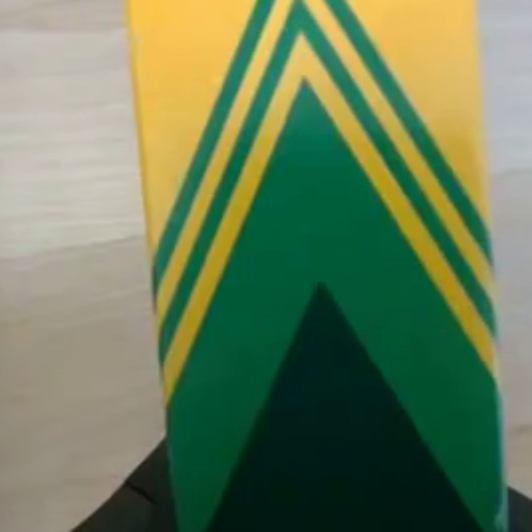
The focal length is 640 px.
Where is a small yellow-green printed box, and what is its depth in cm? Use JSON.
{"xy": [310, 201], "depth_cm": 5.4}
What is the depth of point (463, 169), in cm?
5.4
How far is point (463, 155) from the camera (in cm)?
5.4
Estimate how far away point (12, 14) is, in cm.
13.1
